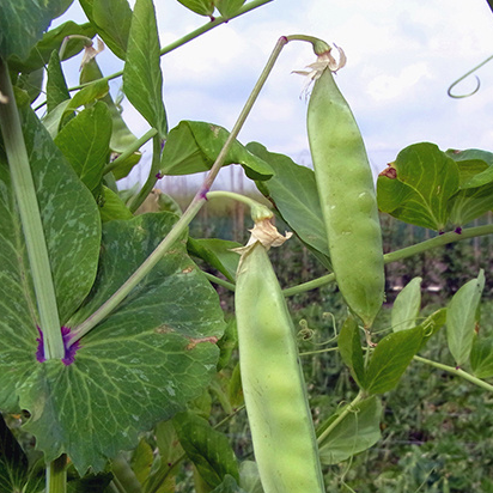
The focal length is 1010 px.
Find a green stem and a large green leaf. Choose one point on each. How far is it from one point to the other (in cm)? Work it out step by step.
Green stem: pixel (184, 217), depth ~ 26.1 cm
Large green leaf: pixel (129, 351), depth ~ 27.2 cm
Gap in the image plane ~ 3.9 cm
Depth gap = 27.2 - 26.1 = 1.1 cm
Distance = sqrt(gap in the image plane**2 + depth gap**2) = sqrt(3.9**2 + 1.1**2) = 4.1 cm
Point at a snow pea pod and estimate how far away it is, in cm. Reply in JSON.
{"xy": [279, 408], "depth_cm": 26.5}
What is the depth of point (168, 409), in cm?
27.1
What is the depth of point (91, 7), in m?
0.322
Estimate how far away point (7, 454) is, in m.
0.306
